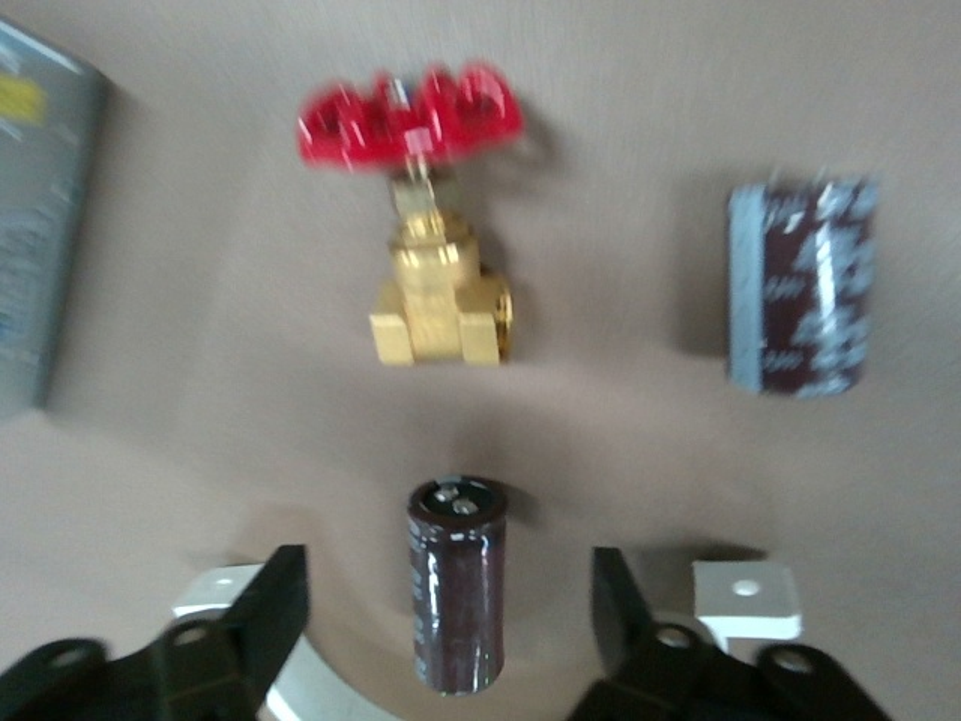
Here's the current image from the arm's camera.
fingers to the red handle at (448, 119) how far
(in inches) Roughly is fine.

It measures 5 in.

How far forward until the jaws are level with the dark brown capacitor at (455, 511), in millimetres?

9 mm ahead.

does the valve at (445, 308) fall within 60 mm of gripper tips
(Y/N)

N

